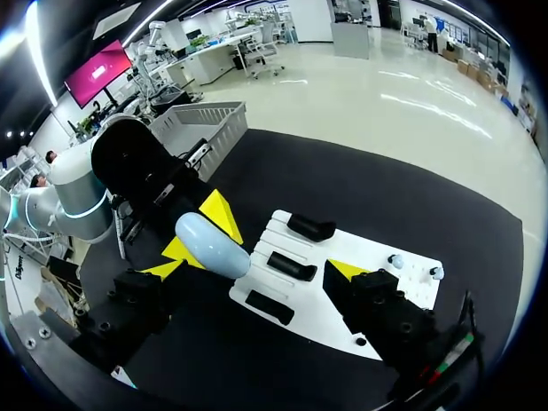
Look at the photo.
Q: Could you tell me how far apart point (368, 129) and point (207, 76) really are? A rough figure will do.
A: 11 ft.
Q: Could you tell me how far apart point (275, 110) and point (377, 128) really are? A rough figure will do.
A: 4 ft.
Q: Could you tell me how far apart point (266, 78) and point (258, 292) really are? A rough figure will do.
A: 10 ft.
